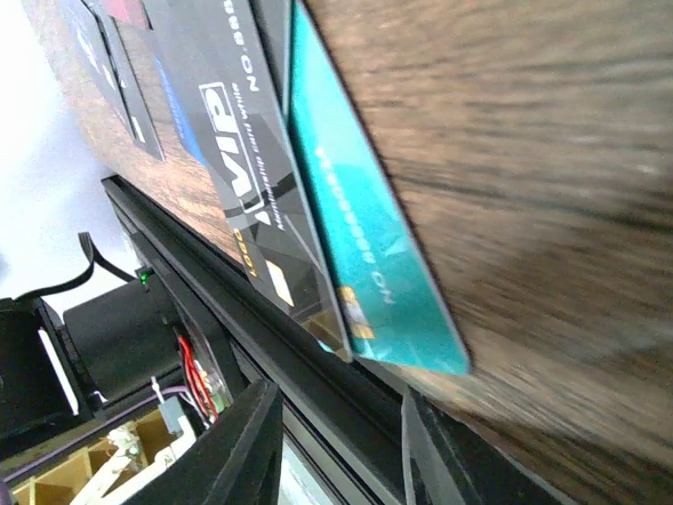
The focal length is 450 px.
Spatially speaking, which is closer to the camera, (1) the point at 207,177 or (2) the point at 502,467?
(2) the point at 502,467

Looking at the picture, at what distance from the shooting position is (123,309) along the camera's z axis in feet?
0.879

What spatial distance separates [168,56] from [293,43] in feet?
0.206

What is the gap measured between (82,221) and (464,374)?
1.880ft

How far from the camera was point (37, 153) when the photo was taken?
1.604 feet

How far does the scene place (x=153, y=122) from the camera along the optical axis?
0.531 feet

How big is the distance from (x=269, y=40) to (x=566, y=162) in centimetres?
4.8

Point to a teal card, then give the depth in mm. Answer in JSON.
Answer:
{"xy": [371, 235], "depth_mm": 69}

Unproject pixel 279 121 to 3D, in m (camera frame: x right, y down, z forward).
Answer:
(-0.009, -0.022, 0.074)

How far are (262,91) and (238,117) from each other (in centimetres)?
1.5

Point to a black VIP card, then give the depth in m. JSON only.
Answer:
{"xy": [247, 167], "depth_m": 0.096}

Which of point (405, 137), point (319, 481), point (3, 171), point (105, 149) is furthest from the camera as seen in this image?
point (3, 171)

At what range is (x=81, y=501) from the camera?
1102 mm

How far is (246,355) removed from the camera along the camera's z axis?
202mm

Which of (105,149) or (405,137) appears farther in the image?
(105,149)

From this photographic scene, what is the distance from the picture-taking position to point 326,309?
9.5 cm

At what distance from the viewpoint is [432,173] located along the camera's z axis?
0.174ft

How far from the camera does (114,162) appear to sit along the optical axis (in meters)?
0.312

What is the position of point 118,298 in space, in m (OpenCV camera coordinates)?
(-0.134, 0.028, 0.272)
